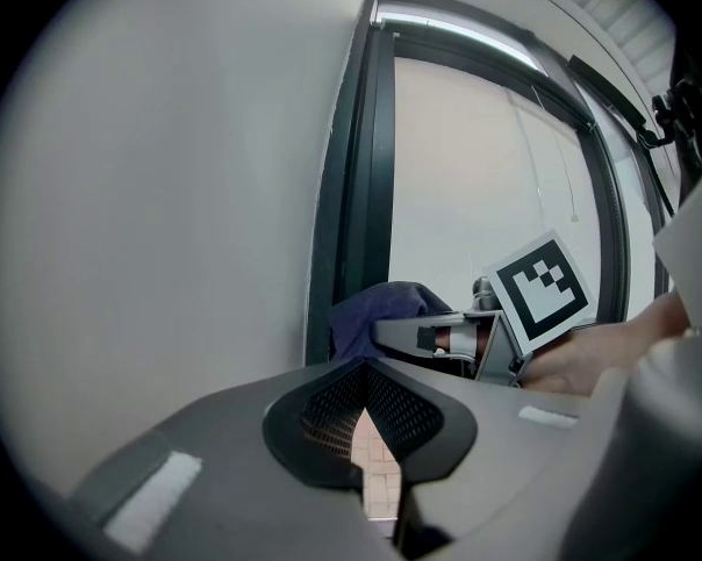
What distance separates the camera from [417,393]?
6.5cm

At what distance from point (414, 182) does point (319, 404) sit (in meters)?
0.362

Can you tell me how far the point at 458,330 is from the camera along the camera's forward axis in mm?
120

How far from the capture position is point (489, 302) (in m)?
0.110

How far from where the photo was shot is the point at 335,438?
0.075 metres

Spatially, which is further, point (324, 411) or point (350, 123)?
point (350, 123)

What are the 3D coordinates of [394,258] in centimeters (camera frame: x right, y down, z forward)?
(7.8, -4.0, 30.8)

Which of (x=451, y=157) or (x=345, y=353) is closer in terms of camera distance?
(x=345, y=353)

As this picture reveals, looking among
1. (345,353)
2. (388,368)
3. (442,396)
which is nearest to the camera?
(442,396)

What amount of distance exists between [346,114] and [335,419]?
0.353m

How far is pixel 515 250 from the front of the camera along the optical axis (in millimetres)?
288

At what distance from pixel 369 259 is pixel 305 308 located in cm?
10.5

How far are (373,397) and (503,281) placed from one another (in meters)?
0.113

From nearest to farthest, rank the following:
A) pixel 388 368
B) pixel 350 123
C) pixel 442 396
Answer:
pixel 442 396 < pixel 388 368 < pixel 350 123

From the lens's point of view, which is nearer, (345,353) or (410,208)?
(345,353)

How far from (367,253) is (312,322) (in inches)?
4.50

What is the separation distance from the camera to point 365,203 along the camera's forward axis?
221mm

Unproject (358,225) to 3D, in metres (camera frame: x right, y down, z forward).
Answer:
(0.010, -0.072, 0.223)

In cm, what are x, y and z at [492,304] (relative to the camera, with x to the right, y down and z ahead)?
(10.5, 1.9, 10.8)

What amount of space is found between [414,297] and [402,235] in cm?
16.2

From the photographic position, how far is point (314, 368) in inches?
3.62

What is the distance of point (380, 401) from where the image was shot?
0.292 feet

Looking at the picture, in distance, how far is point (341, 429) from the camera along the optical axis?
0.267 ft
